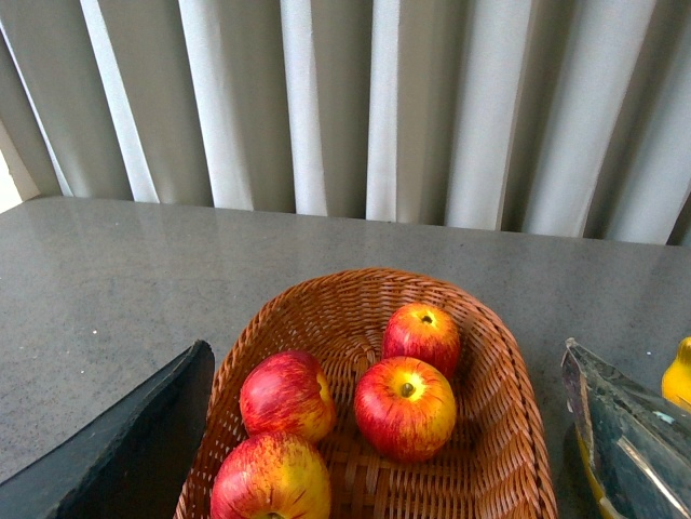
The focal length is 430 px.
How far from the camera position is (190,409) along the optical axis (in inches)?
3.39

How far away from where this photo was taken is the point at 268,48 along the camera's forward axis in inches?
24.30

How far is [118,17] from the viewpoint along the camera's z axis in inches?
23.11

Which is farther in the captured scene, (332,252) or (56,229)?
(56,229)

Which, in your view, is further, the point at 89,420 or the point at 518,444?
the point at 89,420

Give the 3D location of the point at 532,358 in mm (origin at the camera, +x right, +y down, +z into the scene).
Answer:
(193, 95, 441)

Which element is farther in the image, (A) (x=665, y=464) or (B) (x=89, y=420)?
(B) (x=89, y=420)

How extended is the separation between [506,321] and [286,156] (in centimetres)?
44.0

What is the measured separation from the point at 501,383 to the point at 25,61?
2.652 feet

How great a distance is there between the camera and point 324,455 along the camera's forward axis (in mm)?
334

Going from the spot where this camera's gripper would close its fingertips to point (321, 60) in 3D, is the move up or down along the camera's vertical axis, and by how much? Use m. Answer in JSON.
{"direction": "up", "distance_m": 0.297}

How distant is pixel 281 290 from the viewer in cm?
54.8

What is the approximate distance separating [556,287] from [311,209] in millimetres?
392

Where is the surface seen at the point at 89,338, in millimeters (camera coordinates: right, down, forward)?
(-283, 81, 473)

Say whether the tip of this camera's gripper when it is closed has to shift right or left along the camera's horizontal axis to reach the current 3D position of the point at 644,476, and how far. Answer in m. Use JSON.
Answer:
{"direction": "right", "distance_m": 0.043}

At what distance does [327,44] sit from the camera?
570 mm

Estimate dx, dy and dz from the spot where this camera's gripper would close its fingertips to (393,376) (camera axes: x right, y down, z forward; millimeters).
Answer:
(27, 60, 215)

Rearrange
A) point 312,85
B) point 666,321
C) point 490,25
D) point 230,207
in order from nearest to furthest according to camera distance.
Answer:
point 666,321 < point 490,25 < point 312,85 < point 230,207

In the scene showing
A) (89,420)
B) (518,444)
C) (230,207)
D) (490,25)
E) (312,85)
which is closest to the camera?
(518,444)

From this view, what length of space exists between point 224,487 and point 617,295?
1.663 feet

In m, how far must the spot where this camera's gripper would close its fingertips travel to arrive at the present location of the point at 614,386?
0.05

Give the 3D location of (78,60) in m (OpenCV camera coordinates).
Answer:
(-0.418, -0.322, 0.669)

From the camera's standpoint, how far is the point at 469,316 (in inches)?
15.77

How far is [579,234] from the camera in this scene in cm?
66.0

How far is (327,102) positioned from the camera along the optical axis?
614 millimetres

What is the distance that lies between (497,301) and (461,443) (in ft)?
0.74

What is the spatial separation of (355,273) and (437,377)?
0.564 feet
